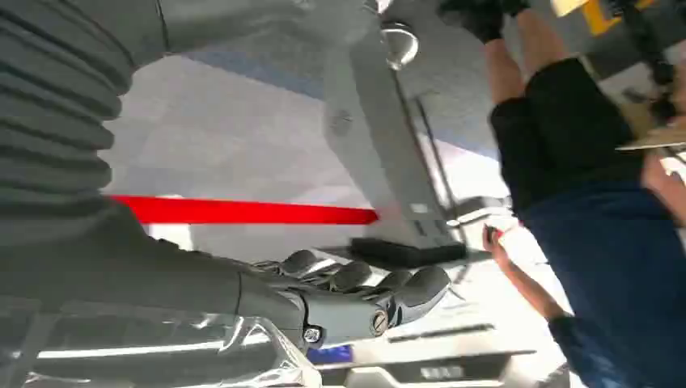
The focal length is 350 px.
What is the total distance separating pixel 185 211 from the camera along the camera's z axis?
0.671m

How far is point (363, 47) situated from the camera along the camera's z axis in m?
1.225

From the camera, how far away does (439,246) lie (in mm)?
1002

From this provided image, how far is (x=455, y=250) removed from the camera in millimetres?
1029

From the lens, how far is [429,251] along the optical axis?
953 mm
